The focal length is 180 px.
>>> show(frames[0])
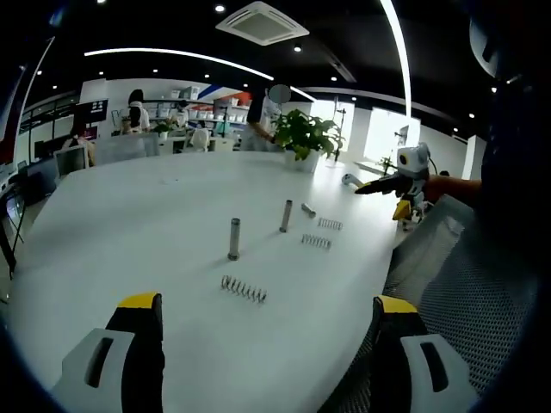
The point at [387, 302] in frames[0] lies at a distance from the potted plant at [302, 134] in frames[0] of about 0.847 m.
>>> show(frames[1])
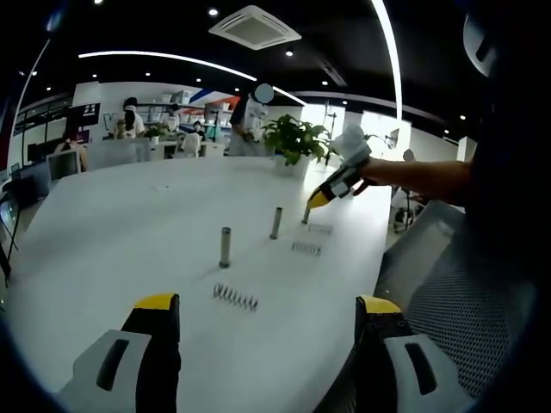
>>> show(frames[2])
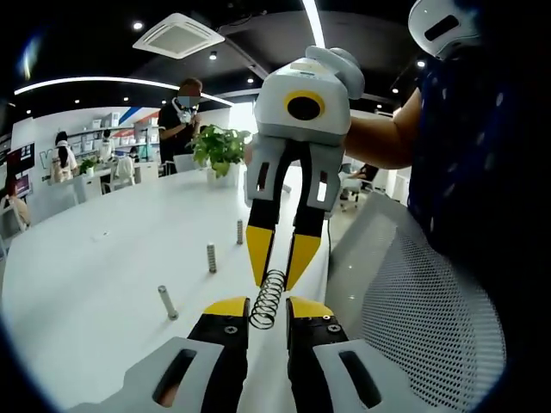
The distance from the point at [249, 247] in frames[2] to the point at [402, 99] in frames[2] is 5.316 m.
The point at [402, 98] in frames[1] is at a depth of 2.903 m.
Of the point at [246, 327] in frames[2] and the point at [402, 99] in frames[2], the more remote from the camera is the point at [402, 99] in frames[2].
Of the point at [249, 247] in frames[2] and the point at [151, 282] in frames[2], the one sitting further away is the point at [151, 282] in frames[2].
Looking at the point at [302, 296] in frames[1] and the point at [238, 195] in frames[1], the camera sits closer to the point at [302, 296] in frames[1].
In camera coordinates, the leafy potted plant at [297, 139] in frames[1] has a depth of 0.826 m.
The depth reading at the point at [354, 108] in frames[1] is 4.338 m.
